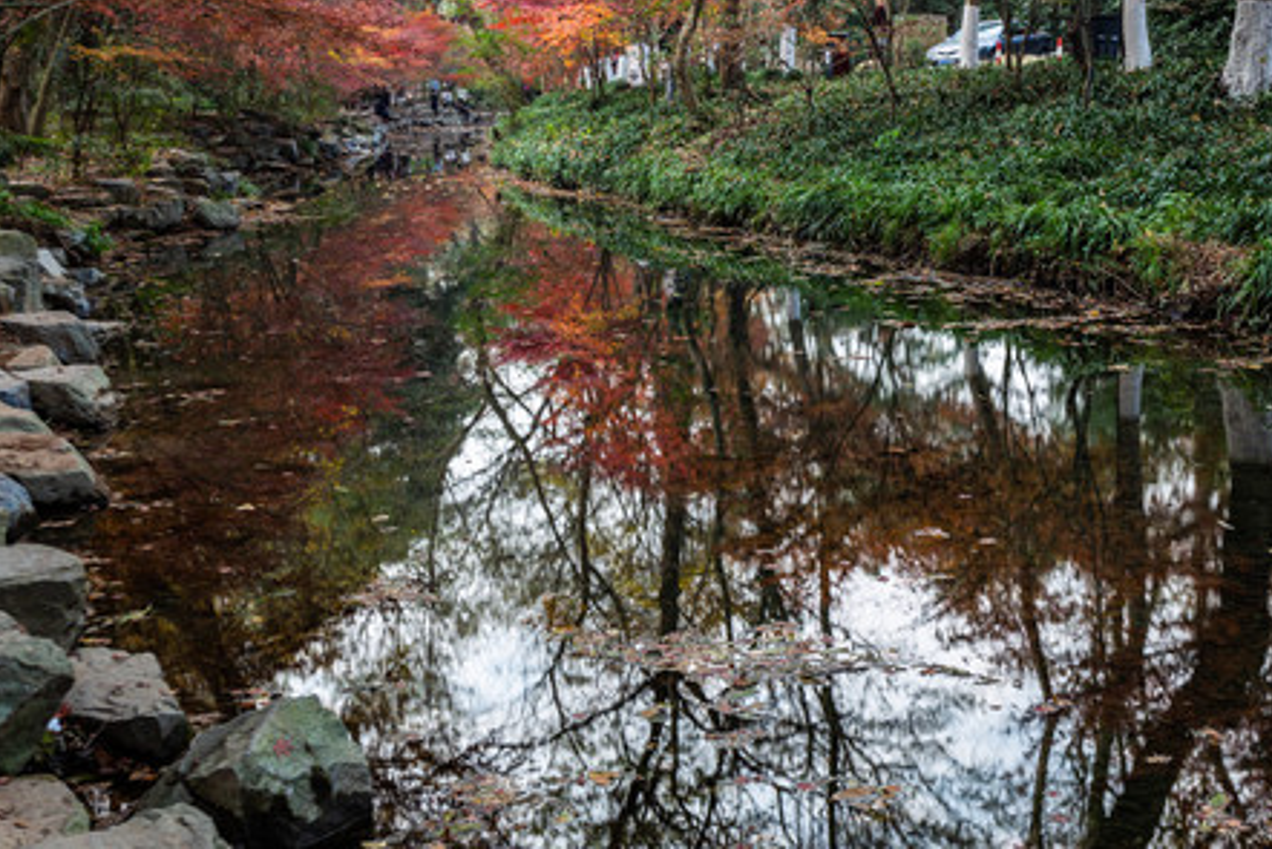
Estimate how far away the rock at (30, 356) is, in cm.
742.2
